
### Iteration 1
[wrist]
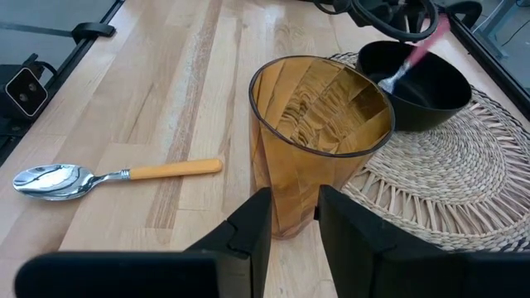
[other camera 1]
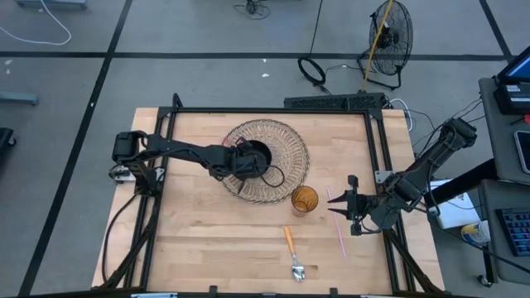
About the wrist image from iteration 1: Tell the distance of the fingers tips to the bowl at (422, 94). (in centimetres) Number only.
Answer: 41.0

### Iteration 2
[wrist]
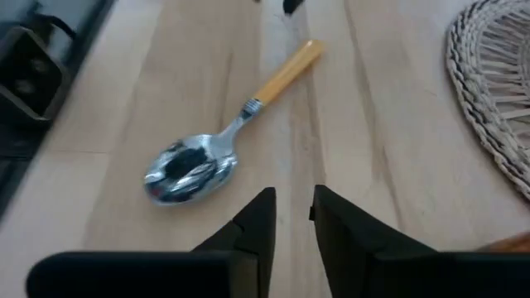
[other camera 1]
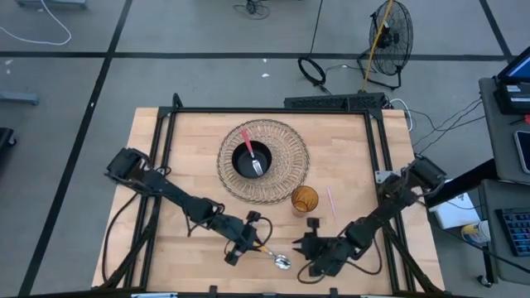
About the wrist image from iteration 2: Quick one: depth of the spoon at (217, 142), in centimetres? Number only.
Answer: 17.1
